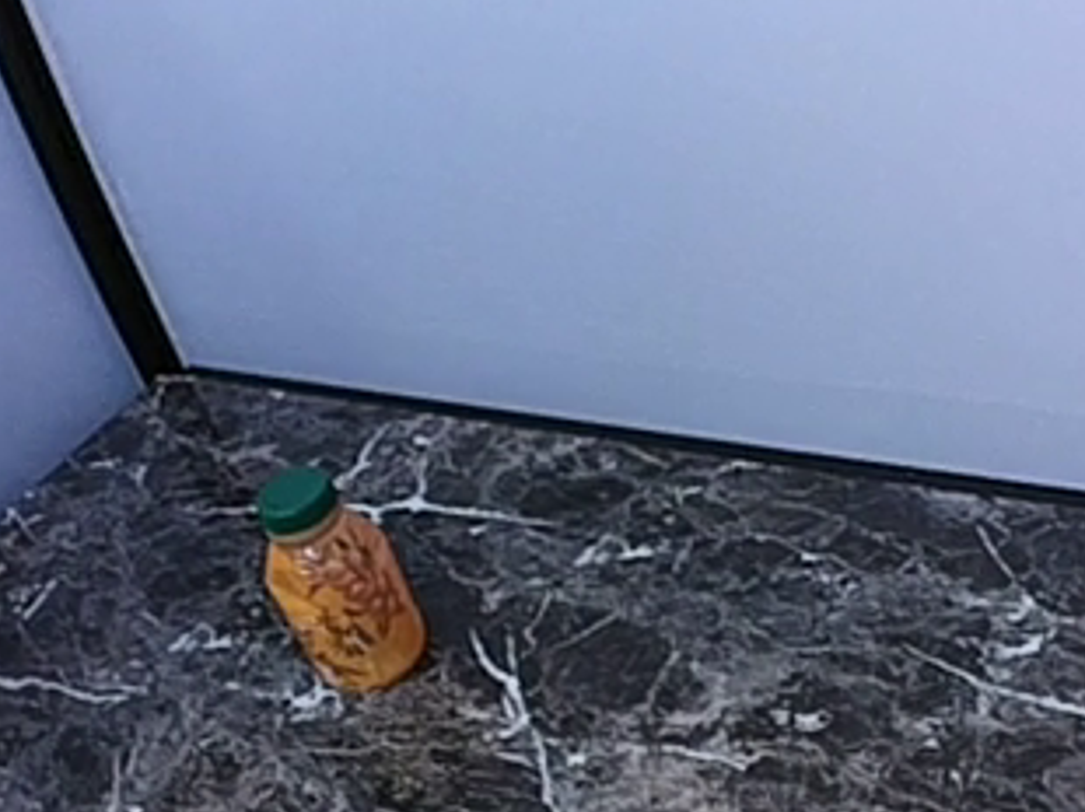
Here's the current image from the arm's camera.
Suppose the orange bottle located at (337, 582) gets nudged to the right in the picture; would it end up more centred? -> yes
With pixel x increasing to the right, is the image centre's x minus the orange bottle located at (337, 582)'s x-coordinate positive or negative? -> positive
